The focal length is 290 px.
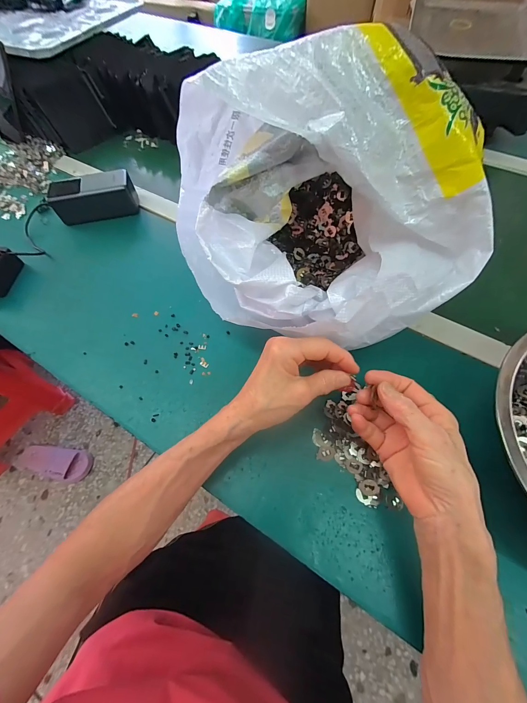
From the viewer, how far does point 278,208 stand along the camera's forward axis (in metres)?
0.316

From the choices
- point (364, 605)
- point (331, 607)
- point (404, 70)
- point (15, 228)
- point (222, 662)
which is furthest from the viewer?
point (15, 228)

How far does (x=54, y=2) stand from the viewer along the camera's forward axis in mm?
703

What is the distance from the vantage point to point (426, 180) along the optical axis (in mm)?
238

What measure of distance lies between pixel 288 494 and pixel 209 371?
168 millimetres

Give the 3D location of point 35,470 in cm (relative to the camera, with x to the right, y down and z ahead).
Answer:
(-81.0, 42.3, 101.4)

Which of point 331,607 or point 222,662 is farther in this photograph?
point 331,607

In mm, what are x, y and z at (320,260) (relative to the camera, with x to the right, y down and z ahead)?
(77, -122, 384)

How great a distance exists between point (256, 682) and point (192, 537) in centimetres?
19.7

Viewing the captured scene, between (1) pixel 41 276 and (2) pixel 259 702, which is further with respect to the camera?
(1) pixel 41 276

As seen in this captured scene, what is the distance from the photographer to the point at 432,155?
0.226m

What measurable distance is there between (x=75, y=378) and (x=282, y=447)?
27.2cm

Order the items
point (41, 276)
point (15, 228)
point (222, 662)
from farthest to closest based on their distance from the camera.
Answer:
point (15, 228), point (41, 276), point (222, 662)

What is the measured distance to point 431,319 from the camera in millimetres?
376

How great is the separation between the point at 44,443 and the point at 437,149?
54.68 inches

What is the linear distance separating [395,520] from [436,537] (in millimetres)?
70

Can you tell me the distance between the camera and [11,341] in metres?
0.388

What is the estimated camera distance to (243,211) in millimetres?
297

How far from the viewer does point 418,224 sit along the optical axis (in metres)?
0.260

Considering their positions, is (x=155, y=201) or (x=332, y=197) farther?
(x=155, y=201)

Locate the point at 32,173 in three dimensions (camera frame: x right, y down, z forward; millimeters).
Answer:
(-455, -350, 562)

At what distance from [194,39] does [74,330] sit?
1.370 metres

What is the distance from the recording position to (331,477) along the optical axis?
11.76 inches
